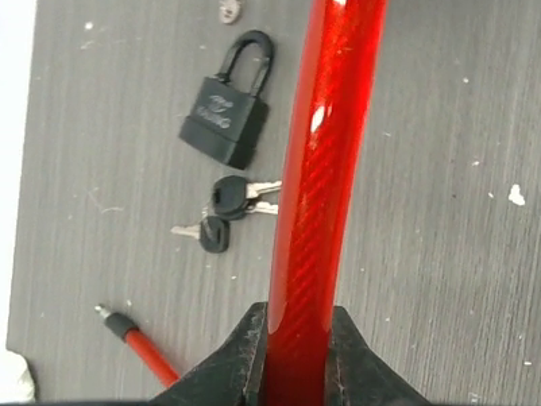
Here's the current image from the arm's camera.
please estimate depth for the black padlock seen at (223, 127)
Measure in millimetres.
about 350 mm
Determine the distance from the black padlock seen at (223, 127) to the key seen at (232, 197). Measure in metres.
about 0.047 m
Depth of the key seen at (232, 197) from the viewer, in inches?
about 14.2 in
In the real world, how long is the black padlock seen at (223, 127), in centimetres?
about 8.6 cm
